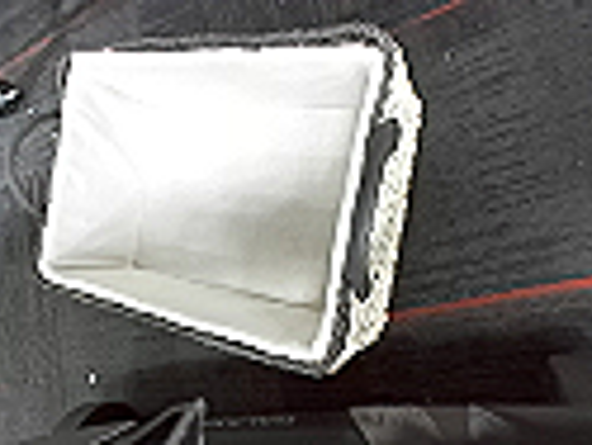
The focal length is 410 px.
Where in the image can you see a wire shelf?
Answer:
not in frame
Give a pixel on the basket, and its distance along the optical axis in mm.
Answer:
206,177, 584mm
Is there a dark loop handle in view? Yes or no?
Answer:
yes
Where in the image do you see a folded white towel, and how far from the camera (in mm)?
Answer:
not in frame
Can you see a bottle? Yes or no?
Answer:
no
